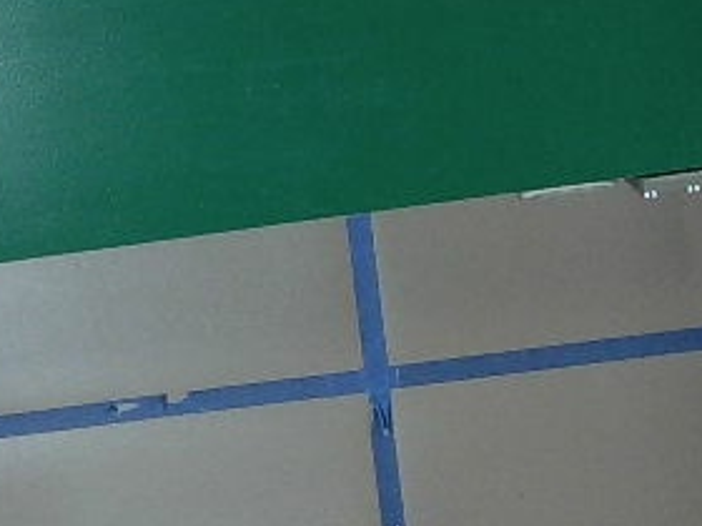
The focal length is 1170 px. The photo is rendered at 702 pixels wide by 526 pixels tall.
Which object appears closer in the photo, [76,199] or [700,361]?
[76,199]

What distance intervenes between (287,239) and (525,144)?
122 millimetres

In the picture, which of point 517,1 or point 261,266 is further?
point 261,266

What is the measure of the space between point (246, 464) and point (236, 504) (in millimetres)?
19

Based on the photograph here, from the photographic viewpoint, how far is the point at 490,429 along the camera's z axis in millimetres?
495

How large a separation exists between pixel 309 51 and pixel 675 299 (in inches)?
7.74

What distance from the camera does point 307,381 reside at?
0.488 meters

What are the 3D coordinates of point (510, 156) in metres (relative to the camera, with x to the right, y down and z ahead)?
(0.053, -0.036, 0.388)

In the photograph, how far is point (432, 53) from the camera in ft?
1.245

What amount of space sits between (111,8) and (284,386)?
18.3 centimetres

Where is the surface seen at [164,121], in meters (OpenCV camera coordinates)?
(-0.062, -0.047, 0.384)

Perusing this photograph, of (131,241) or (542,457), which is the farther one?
(542,457)

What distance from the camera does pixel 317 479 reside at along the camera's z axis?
50.0 centimetres

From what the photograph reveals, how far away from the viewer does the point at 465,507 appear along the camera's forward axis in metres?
0.505

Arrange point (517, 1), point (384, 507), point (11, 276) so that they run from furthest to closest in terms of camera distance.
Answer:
point (384, 507), point (11, 276), point (517, 1)

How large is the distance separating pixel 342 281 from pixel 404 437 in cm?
7.3

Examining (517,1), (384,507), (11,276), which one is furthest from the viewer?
(384,507)

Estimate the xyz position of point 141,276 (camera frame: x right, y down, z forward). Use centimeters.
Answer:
(-8.5, 0.6, 47.4)

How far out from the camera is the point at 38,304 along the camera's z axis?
0.477 m

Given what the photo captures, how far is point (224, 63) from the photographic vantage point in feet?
1.245

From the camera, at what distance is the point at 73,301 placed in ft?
1.564

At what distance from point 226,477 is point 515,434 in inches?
4.81

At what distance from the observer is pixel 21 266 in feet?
1.549
